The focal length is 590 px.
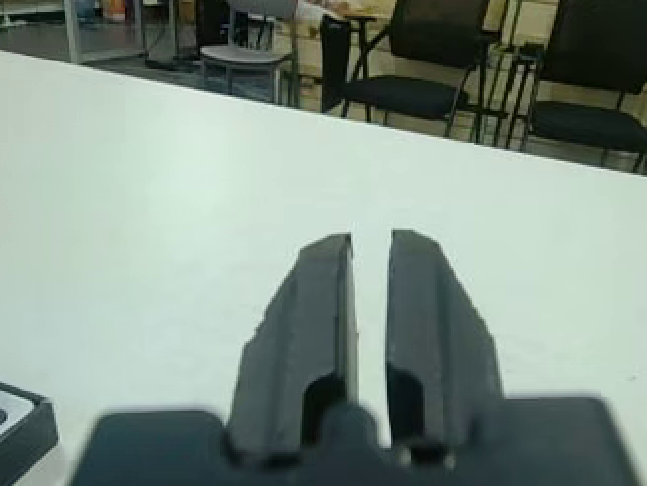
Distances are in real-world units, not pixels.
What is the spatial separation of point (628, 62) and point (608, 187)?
2059mm

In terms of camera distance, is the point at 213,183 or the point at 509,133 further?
the point at 509,133

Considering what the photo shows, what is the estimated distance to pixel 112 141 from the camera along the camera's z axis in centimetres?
56.9

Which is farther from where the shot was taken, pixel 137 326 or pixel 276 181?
pixel 276 181

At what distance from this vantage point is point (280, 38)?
295.1cm

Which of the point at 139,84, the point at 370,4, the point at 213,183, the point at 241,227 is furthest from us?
the point at 370,4

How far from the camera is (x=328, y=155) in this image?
0.578 m

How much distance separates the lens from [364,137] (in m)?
0.638

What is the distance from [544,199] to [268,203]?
244 mm

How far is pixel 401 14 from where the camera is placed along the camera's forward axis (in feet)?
8.586

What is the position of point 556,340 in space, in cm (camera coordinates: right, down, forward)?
(13.0, 5.4, 31.8)

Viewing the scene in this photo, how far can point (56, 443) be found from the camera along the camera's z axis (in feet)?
0.769

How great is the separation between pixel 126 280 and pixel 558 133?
212.2cm

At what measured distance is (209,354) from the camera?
0.952ft

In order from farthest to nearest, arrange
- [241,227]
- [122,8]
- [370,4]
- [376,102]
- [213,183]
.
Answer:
[122,8] > [370,4] > [376,102] > [213,183] > [241,227]

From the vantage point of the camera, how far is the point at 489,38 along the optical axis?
8.187 feet

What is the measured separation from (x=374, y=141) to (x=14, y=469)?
488mm

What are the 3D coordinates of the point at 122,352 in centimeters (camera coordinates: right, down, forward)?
(-9.6, 5.3, 28.8)

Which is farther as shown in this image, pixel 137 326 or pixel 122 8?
pixel 122 8

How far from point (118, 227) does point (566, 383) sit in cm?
30.0

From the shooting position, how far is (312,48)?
2.811 metres

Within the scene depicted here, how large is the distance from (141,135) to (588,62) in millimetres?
2207

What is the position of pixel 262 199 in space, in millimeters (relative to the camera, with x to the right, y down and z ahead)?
(-47, -34, 469)
